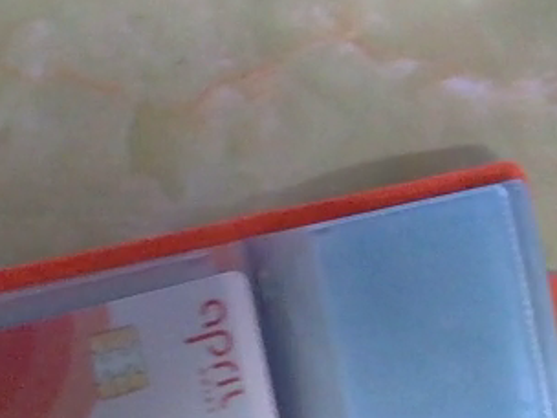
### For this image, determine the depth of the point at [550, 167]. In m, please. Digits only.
0.195

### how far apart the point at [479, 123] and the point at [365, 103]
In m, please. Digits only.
0.034

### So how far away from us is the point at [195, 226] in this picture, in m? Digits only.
0.148

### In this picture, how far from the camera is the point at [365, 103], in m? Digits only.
0.170

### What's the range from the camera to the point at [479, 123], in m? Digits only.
0.185

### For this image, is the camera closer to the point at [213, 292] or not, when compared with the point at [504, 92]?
Yes.

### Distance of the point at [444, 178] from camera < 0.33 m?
Yes.

